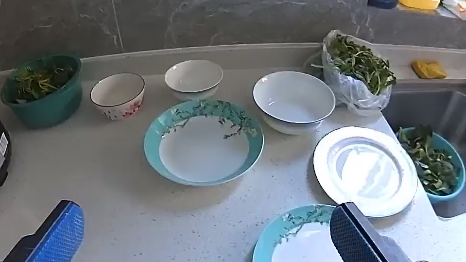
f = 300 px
To end up at the white bowl near 122,87, should the bag near 352,91 be nudged left or right? left
Is the white bowl near 122,87 over 20 cm across? Write 1 for yes and 0 for no. 0
